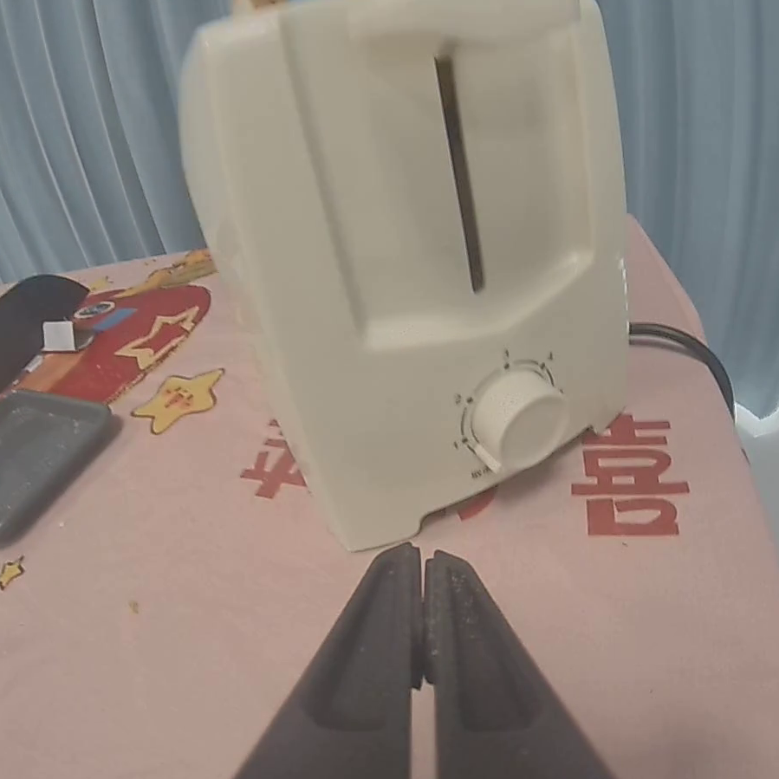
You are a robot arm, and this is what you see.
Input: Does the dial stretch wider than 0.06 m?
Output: No.
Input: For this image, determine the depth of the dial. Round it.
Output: Approximately 0.13 m.
